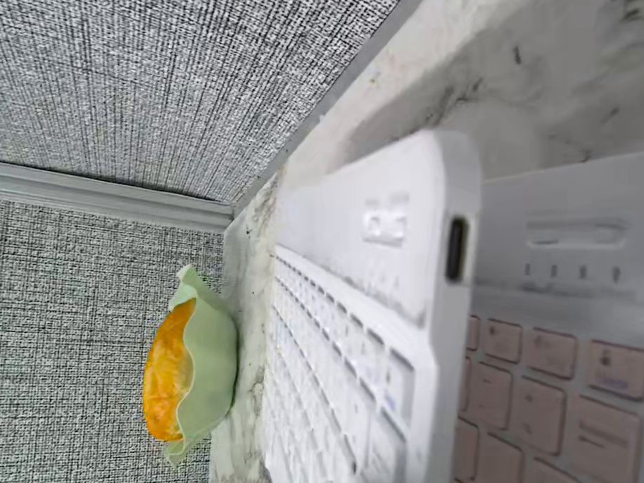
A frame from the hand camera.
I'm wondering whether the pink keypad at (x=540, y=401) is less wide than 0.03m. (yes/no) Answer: Yes
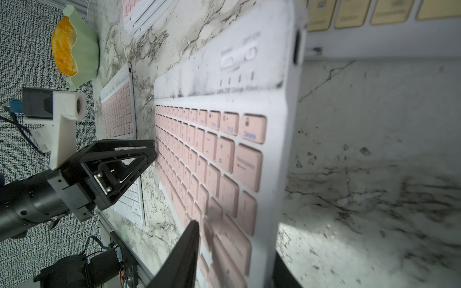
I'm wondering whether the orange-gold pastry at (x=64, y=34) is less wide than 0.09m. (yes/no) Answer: Yes
